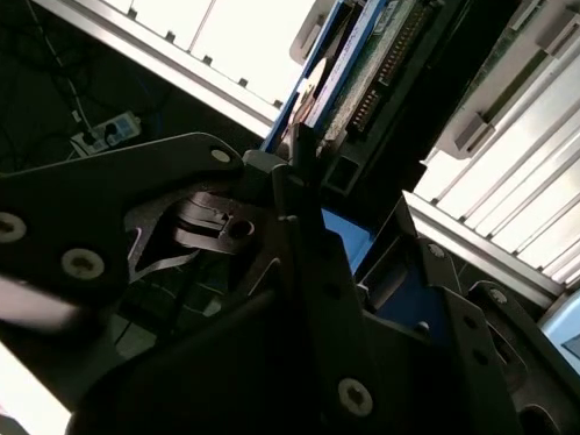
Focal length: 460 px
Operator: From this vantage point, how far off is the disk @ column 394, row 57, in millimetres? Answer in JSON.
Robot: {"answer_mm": 122}
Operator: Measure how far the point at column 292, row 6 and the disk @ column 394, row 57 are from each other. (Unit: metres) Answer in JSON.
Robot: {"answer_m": 0.320}
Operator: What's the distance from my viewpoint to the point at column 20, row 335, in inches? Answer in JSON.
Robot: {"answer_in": 2.7}
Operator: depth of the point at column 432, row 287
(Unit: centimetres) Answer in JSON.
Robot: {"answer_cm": 10.7}
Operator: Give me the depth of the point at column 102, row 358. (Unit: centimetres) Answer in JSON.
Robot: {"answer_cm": 7.1}
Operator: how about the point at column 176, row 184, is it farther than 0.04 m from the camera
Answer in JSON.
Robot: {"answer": true}
